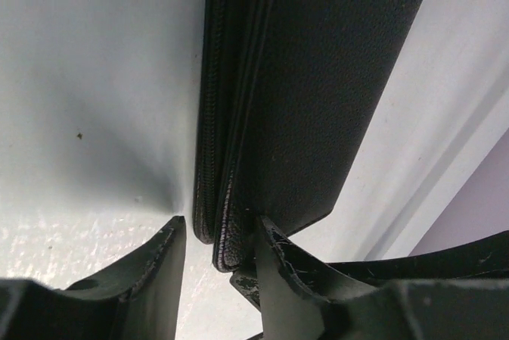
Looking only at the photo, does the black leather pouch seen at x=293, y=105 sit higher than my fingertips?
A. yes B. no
A
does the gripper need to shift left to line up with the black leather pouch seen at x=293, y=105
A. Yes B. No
B
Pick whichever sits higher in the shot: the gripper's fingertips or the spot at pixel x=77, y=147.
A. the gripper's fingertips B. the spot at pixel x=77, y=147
B
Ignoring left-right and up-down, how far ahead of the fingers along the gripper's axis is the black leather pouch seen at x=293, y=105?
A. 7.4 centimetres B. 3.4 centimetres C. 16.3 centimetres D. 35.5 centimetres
B
